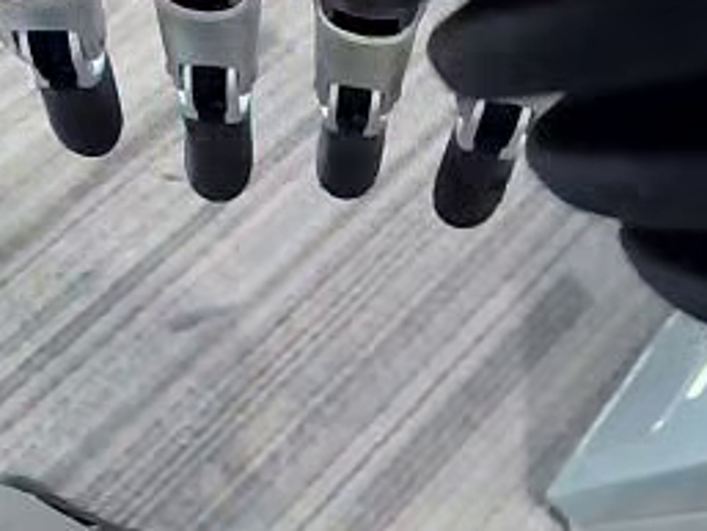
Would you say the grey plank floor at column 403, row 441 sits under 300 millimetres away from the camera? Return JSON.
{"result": false}

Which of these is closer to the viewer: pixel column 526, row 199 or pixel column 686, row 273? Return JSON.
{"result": "pixel column 686, row 273"}

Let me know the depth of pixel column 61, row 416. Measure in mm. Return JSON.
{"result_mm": 511}

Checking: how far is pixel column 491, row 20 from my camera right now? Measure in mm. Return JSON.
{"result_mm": 65}

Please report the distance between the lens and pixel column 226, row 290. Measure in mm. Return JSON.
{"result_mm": 545}

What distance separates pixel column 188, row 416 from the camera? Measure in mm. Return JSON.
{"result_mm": 518}

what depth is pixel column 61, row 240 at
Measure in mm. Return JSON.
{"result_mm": 545}

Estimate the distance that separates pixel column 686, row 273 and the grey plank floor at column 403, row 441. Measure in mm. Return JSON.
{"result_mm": 468}

